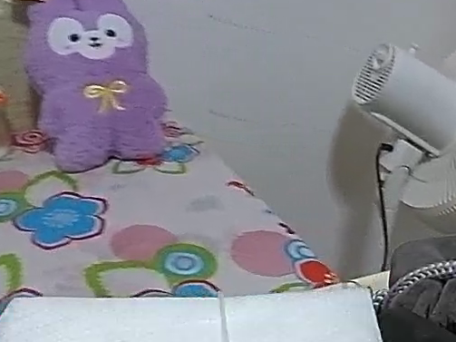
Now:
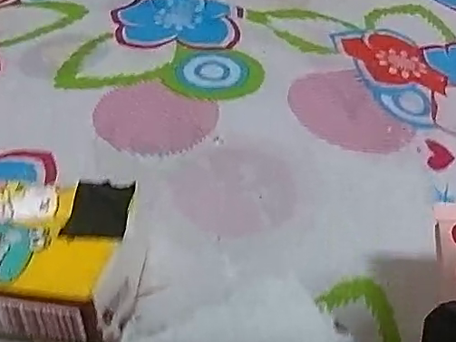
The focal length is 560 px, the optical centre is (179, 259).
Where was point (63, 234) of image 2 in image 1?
out of view
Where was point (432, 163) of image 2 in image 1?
out of view
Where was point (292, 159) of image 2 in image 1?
out of view
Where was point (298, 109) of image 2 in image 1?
out of view
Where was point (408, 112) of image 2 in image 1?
out of view
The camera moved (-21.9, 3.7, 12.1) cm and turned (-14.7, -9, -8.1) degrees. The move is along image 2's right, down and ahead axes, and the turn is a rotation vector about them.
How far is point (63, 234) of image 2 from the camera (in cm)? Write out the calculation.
Match in image 1: out of view, so can't triangulate
Depth ≈ 15.2 cm
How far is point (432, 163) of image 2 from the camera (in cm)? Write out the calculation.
Match in image 1: out of view, so can't triangulate
Depth ≈ 21.2 cm
